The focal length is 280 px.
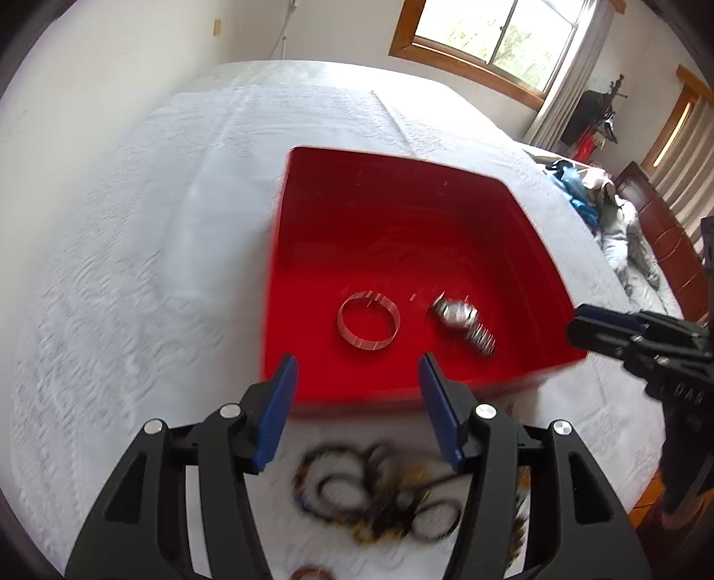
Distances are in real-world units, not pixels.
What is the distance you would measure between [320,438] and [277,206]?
167 mm

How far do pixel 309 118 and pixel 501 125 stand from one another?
220.8 centimetres

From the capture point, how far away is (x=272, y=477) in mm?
148

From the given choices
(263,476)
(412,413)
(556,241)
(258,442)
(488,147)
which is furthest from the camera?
(488,147)

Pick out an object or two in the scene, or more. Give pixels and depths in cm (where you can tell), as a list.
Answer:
- wooden-framed window [491, 40]
- silver metal-band wristwatch [464, 319]
- white embroidered bedspread [133, 267]: 20.9 cm
- square red plastic tray [512, 214]: 26.6 cm
- thin silver bangle [367, 326]

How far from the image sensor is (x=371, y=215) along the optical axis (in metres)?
0.297

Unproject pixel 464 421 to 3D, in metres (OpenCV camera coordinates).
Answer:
(0.032, 0.039, 0.073)

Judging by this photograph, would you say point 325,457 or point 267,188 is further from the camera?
point 267,188

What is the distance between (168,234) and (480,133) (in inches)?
27.95

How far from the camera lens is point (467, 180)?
0.288 metres

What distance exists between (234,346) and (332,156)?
0.653 ft

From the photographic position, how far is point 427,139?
0.453 m

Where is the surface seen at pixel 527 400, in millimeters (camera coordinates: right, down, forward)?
(160, 101, 210)

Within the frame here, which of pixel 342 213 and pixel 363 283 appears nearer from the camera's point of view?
pixel 363 283

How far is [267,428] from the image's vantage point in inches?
2.95

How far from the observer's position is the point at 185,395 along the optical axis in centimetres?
16.4

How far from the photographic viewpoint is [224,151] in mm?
327

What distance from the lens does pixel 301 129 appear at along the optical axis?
1.280ft
